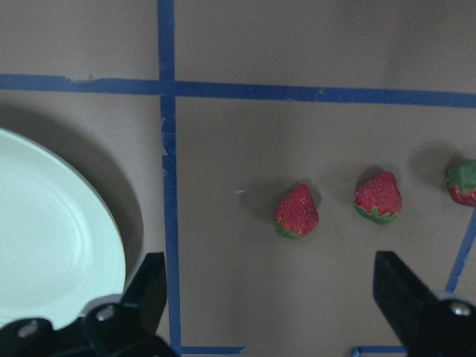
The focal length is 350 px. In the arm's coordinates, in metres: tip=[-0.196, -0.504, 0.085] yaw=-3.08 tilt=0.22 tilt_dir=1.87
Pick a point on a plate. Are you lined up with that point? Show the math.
Plate: at (62, 251)
Where the gripper would land: (255, 175)
Offset right in the picture ≈ -0.145 m
Offset up in the picture ≈ -0.052 m
Picture right, in the arm's axes = (cos(yaw), sin(yaw)) = (cos(-3.08), sin(-3.08)) = (-0.998, -0.062)
Picture up, in the arm's axes = (-sin(yaw), cos(yaw)) = (0.062, -0.998)
Move = offset right × picture right + offset up × picture up = -0.145 × (-0.998, -0.062) + (-0.052) × (0.062, -0.998) = (0.141, 0.061) m
Target = tip + move = (-0.196, -0.504) + (0.141, 0.061) = (-0.055, -0.443) m
Length of the move = √(0.141² + 0.061²) = 0.154 m
Lined up (within 0.02 m)? 0.154 ≥ 0.02, so no
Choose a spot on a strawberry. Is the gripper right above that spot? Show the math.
Strawberry: at (296, 216)
Where the gripper would land: (255, 175)
Offset right in the picture ≈ 0.026 m
Offset up in the picture ≈ -0.020 m
Picture right, in the arm's axes = (cos(yaw), sin(yaw)) = (cos(-3.08), sin(-3.08)) = (-0.998, -0.062)
Picture up, in the arm's axes = (-sin(yaw), cos(yaw)) = (0.062, -0.998)
Move = offset right × picture right + offset up × picture up = 0.026 × (-0.998, -0.062) + (-0.020) × (0.062, -0.998) = (-0.027, 0.018) m
Target = tip + move = (-0.196, -0.504) + (-0.027, 0.018) = (-0.223, -0.486) m
Length of the move = √((-0.027)² + 0.018²) = 0.032 m
Lined up (within 0.02 m)? 0.032 ≥ 0.02, so no
